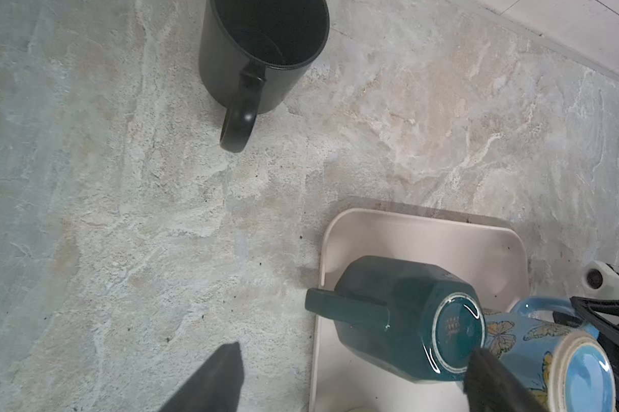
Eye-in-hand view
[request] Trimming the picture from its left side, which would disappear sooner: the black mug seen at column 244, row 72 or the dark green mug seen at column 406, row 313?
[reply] the black mug
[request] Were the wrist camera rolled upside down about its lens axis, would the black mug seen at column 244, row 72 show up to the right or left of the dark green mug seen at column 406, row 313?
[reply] right
